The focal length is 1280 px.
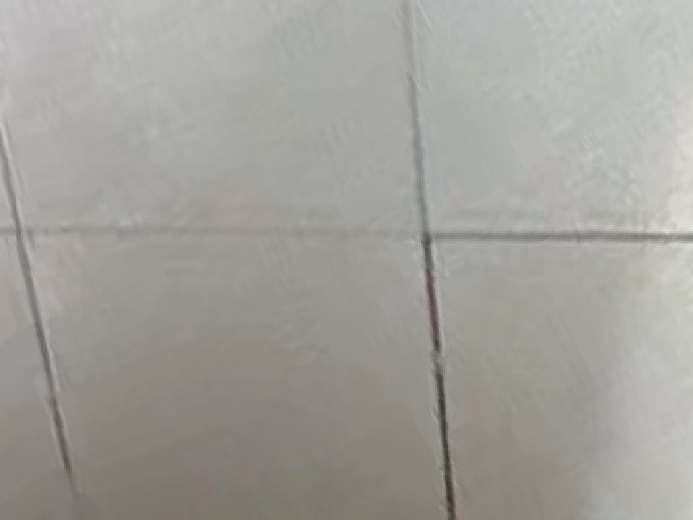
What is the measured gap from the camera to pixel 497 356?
17.16 inches

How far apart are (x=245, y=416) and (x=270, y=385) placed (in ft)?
0.056

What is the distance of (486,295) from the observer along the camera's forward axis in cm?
42.5

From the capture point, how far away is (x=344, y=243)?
0.431 m

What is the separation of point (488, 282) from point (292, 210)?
0.070 meters

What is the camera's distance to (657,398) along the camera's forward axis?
0.427 meters

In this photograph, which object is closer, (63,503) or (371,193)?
(371,193)

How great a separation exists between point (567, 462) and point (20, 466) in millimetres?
204

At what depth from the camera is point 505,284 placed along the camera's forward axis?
1.384 ft

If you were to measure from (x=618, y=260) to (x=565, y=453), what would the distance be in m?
0.078

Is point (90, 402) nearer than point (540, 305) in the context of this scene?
No

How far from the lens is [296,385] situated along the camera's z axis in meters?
0.457

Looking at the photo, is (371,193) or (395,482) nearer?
(371,193)

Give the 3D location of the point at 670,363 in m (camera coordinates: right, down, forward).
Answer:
(0.106, 0.034, 0.420)

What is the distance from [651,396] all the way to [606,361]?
19 millimetres

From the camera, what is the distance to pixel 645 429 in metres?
0.434

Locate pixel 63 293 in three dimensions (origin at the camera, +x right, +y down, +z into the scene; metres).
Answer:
(-0.101, 0.012, 0.459)

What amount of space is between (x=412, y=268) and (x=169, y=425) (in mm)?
114

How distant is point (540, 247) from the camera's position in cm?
41.2

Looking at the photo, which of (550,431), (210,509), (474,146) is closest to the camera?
(474,146)

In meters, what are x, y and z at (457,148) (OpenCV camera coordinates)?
(0.035, -0.036, 0.407)

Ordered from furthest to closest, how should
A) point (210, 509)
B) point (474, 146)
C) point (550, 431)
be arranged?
point (210, 509) → point (550, 431) → point (474, 146)

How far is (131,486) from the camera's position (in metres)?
0.490
